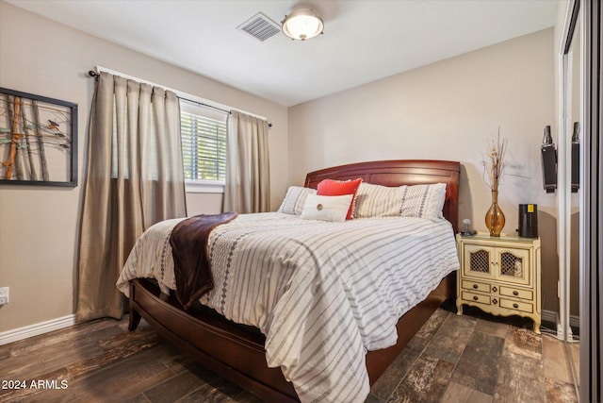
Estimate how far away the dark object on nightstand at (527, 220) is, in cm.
211.5
